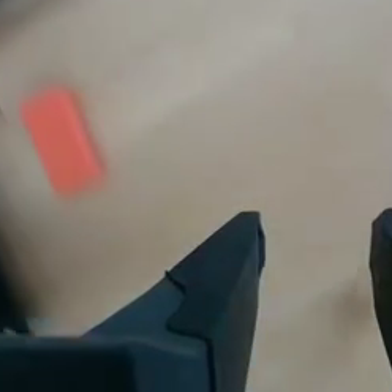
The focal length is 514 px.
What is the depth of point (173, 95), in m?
0.310
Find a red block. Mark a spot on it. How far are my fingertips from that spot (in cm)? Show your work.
Where the fingertips would meet: at (308, 242), depth ≈ 11.0 cm
Red block: at (62, 139), depth ≈ 30.4 cm
Ahead = object depth - fingertip depth = 30.4 - 11.0 = 19.4 cm
Right of the fingertips ≈ -12.8 cm
Down from the fingertips ≈ -2.7 cm
Straight-line distance = √(ahead² + right² + down²) = √(19.4² + (-12.8)² + (-2.7)²) = 23.4 cm
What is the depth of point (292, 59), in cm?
30.4
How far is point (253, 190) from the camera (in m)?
0.304
